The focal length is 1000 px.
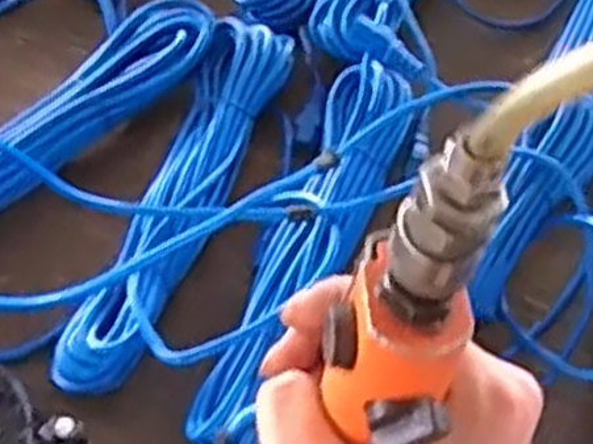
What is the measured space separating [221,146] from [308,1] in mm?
203

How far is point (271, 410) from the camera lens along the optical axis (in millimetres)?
319

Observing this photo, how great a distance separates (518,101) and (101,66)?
26.17 inches

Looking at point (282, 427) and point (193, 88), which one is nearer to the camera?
point (282, 427)

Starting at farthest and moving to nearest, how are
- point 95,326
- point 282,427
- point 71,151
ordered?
point 71,151 > point 95,326 > point 282,427

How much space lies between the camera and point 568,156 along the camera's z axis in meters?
0.729

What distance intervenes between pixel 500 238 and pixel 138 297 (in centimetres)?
25.6

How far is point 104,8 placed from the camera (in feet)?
2.970

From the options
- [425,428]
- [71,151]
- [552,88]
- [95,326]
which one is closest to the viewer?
[552,88]

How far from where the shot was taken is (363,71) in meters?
0.805

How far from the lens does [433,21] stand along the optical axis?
938mm

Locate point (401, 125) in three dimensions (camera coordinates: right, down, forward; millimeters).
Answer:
(84, -78, 801)

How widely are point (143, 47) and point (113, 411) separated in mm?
303

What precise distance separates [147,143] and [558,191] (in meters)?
0.326

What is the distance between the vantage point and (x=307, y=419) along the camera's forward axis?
0.312m

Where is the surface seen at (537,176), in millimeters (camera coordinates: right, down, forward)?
(174, -33, 721)

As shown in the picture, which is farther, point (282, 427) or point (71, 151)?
point (71, 151)

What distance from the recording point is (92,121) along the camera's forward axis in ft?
2.646

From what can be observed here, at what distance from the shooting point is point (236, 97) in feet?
2.669

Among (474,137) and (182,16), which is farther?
(182,16)

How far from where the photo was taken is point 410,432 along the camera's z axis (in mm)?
283

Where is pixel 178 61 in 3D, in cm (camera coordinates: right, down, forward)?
(-9.8, -13.4, 83.0)

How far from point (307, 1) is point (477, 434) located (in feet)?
2.195
